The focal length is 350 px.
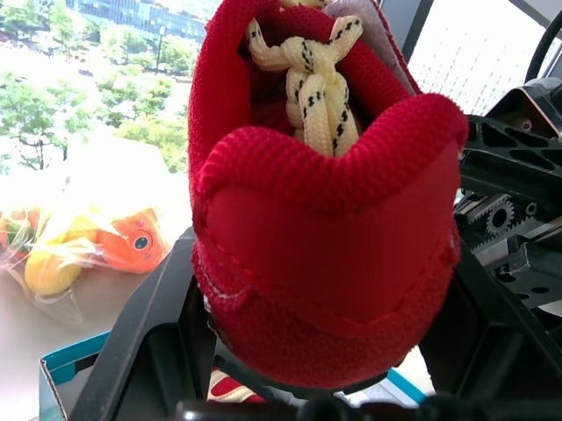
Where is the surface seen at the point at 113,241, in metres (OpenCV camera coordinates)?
(-0.160, 0.029, 0.332)

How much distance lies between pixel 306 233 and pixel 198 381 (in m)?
0.041

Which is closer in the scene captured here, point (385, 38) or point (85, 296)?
point (385, 38)

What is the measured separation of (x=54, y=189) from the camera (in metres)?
0.354

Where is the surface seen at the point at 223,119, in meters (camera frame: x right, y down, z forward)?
(-0.011, -0.018, 0.067)

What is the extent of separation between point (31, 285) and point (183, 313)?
309 millimetres

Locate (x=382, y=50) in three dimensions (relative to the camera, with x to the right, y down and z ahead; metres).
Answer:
(0.024, -0.038, 0.080)

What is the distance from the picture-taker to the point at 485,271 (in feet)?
0.234

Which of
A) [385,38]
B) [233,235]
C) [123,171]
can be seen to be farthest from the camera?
[123,171]

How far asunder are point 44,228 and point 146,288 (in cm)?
30.4

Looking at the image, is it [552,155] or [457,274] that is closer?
[457,274]

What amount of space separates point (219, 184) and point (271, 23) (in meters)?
0.043

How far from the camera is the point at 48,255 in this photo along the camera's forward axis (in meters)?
0.295

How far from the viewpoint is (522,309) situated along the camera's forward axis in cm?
6.4

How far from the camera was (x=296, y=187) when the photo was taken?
5.2 centimetres

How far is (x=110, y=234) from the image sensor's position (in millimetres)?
332

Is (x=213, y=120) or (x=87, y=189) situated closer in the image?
(x=213, y=120)

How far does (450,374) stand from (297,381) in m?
0.032

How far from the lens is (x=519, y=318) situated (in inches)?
2.43

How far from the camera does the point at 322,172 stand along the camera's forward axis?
53 millimetres

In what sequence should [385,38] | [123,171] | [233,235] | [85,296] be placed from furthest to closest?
[123,171] → [85,296] → [385,38] → [233,235]

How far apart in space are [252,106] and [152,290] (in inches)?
1.75

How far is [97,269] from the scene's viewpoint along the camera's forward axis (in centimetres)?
36.1
